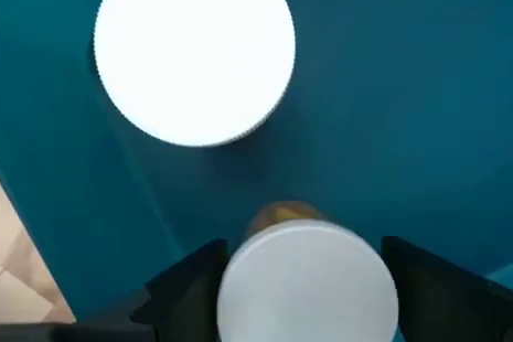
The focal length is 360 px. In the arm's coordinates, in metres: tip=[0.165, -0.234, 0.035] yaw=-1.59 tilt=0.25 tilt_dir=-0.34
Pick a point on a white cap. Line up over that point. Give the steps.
White cap: pixel (308, 299)
Spot straight below the gripper: (302, 253)
Offset right in the image ~ -0.002 m
Offset up in the image ~ -0.005 m
Image right, in the arm's axes = (cos(yaw), sin(yaw)) = (cos(-1.59), sin(-1.59)) = (-0.019, -1.000)
Image up, in the arm's axes = (-sin(yaw), cos(yaw)) = (1.000, -0.019)
Move = offset right * image right + offset up * image up = -0.002 * (-0.019, -1.000) + (-0.005) * (1.000, -0.019) = (-0.005, 0.002) m
New position = tip + move = (0.165, -0.234) + (-0.005, 0.002) = (0.160, -0.232) m
Distance to move = sqrt((-0.005)**2 + 0.002**2) = 0.005 m
Already lined up (within 0.02 m)? 0.005 < 0.02, so yes
